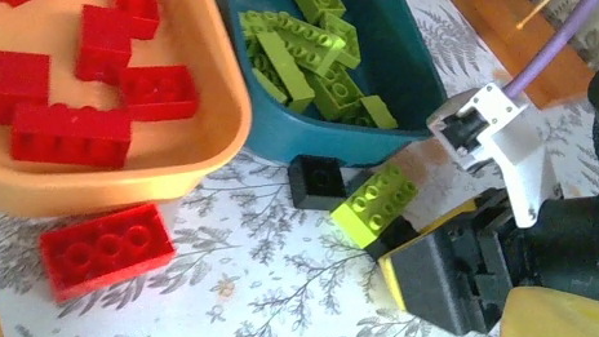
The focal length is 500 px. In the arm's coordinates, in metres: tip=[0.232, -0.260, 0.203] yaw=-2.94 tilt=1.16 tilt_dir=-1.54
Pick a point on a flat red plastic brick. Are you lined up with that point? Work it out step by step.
Flat red plastic brick: pixel (107, 251)
Spot straight below the gripper: below the picture
Gap right in the picture ≈ -0.012 m
Gap up in the picture ≈ 0.086 m
Picture right, in the arm's axes = (cos(yaw), sin(yaw)) = (cos(-2.94), sin(-2.94)) = (-0.980, -0.200)
Picture up, in the arm's axes = (-sin(yaw), cos(yaw)) = (0.200, -0.980)
Move = gap right × picture right + gap up × picture up = -0.012 × (-0.980, -0.200) + 0.086 × (0.200, -0.980) = (0.029, -0.082) m
New position = tip + move = (0.232, -0.260) + (0.029, -0.082) = (0.261, -0.342) m
Distance to move = √(0.029² + (-0.082)²) = 0.087 m
Lined up (within 0.02 m)? 0.087 ≥ 0.02, so no
